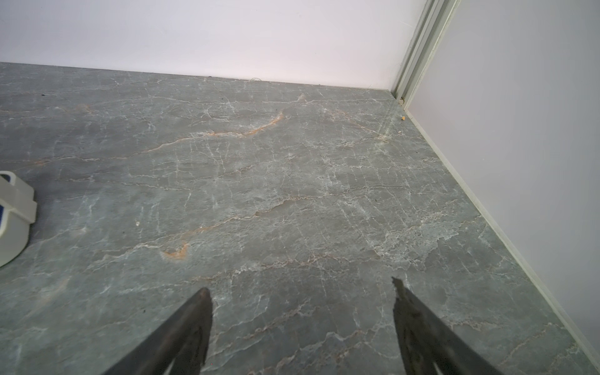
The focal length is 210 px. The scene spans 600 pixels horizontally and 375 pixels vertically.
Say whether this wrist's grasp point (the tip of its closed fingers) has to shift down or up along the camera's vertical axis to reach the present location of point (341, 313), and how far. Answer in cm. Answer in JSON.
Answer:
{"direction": "down", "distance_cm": 3.9}

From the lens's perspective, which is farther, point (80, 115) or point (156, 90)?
point (156, 90)

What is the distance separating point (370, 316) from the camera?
156 millimetres

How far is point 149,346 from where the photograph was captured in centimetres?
6.2

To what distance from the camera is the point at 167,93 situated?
318mm

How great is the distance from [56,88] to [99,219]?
25.5 cm

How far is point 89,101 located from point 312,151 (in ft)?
1.012

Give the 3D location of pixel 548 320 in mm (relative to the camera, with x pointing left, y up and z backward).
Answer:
(-198, -104, -169)

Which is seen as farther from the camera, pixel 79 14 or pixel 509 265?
pixel 79 14

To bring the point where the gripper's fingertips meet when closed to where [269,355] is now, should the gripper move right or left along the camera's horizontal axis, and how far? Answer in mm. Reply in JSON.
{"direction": "left", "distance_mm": 21}

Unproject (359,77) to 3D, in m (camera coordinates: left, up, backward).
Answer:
(-0.115, 0.194, -0.419)

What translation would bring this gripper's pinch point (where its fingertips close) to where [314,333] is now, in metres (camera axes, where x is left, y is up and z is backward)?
(-0.009, -0.047, -0.050)

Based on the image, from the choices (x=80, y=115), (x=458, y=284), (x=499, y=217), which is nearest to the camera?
(x=458, y=284)

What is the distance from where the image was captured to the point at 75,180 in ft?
0.661

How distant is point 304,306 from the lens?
0.155m

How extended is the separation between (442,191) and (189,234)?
0.277 metres

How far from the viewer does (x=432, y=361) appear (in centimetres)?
7.2

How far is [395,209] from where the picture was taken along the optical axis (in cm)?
22.4

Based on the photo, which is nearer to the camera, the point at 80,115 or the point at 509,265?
the point at 509,265

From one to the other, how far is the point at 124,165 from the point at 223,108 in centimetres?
14.1

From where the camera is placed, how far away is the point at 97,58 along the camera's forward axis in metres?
0.348

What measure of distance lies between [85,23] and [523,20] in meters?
0.608

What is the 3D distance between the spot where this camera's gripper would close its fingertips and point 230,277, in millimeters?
89

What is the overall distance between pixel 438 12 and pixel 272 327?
0.491 meters

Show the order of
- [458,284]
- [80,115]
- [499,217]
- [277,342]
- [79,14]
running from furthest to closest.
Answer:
[79,14], [80,115], [499,217], [458,284], [277,342]

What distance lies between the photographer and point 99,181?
205 mm

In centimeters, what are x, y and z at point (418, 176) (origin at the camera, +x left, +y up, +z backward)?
(-14.7, 0.7, -26.4)
